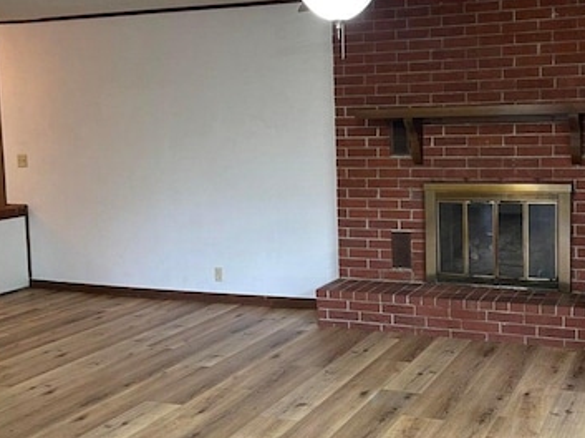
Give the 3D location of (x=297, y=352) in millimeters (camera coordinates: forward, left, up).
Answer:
(4738, -33, -787)

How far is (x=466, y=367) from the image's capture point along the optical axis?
14.2 feet

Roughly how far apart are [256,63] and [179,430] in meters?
2.92

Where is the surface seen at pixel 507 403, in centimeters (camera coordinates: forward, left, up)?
(378, -103, -88)

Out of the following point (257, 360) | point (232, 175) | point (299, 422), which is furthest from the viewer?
point (232, 175)

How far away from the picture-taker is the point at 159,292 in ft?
20.9

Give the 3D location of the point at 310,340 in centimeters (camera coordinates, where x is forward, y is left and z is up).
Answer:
(497, -12, -76)

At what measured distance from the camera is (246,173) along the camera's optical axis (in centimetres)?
588

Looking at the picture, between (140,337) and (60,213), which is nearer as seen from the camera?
(140,337)

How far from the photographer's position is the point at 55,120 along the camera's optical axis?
6.62 m

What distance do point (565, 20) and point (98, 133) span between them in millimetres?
3672

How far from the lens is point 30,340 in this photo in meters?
5.27

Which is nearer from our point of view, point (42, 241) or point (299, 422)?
point (299, 422)

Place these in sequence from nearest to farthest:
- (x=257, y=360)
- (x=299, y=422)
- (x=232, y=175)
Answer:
1. (x=299, y=422)
2. (x=257, y=360)
3. (x=232, y=175)

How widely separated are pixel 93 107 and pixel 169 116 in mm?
728

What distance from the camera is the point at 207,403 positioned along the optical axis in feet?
13.0

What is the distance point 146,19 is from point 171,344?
2.53 metres

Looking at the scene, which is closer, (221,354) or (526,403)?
(526,403)

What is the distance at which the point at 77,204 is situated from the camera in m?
6.64

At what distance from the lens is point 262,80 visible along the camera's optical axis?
18.7 feet

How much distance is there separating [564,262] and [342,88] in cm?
187

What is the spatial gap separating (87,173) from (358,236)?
2411mm

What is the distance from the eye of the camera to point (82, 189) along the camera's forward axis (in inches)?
260
